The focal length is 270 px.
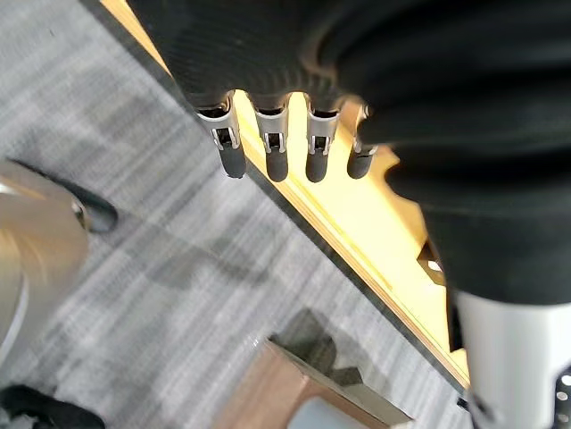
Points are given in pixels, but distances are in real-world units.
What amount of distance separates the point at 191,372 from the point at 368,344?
1.688ft

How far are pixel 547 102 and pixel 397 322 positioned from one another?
0.975 m

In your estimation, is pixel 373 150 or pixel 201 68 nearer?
pixel 201 68

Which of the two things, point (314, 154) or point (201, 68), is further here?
point (314, 154)

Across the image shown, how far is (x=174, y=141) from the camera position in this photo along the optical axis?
54.0 centimetres

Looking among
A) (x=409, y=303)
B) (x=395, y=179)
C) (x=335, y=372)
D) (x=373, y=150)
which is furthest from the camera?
(x=335, y=372)

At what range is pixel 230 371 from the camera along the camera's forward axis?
60.0 centimetres

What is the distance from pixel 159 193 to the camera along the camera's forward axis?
1.734 ft

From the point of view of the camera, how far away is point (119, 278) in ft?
1.639

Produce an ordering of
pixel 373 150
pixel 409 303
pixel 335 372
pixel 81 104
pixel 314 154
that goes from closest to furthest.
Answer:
1. pixel 373 150
2. pixel 314 154
3. pixel 81 104
4. pixel 409 303
5. pixel 335 372

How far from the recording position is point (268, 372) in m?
0.578

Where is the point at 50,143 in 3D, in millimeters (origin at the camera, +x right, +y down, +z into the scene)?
(-404, -133, 449)

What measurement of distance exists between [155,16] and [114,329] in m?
0.579

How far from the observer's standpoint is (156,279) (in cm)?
52.8

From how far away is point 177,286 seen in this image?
0.546m

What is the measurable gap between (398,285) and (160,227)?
0.503 m

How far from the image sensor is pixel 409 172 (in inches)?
2.53

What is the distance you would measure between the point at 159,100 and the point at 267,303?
48.6cm

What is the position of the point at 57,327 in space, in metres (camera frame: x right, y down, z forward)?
(-0.398, 0.174, 0.456)

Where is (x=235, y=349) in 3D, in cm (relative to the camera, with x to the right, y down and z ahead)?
(-13.0, 28.1, 60.5)

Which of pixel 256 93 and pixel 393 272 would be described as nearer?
pixel 256 93

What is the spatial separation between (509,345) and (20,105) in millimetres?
651

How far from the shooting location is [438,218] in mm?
63
